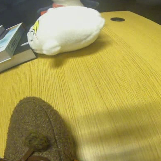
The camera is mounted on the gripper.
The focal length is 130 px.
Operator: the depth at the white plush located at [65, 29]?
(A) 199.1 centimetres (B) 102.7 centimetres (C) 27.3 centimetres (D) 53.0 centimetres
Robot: C
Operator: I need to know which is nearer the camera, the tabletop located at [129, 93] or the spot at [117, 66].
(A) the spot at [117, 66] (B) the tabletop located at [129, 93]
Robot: B
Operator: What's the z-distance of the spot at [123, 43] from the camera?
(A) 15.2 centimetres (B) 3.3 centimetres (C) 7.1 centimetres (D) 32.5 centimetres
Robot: D
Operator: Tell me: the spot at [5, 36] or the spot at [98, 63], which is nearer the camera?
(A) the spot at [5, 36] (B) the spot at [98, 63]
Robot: B
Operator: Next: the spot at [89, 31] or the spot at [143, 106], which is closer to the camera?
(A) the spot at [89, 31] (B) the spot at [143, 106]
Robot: B
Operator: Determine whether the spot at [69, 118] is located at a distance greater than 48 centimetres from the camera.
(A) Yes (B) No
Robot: B
